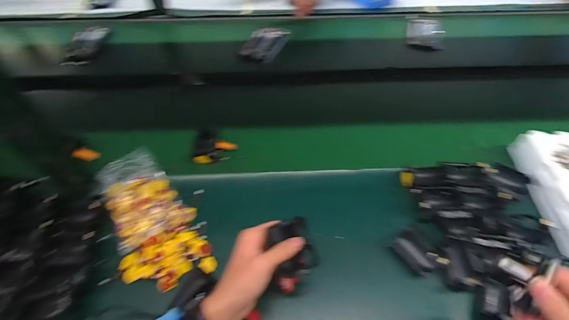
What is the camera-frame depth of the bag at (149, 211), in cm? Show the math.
Edge pixels: (123, 156), (175, 286)
Actual size across the line of sight ≈ 23.5 cm
Size in pixels = √((175 - 123)² + (286 - 156)²) = 140 px
Focal length ≈ 300 px
Depth = focal length × actual size / size in pixels = 300 × 23.5 / 140 = 50.4 cm
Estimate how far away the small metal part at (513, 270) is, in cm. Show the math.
Edge pixels: (498, 260), (531, 277)
Actual size across the line of sight ≈ 4.1 cm
Size in pixels = √((531 - 498)² + (277 - 260)²) = 37 px
Depth = focal length × actual size / size in pixels = 300 × 4.1 / 37 = 33.2 cm
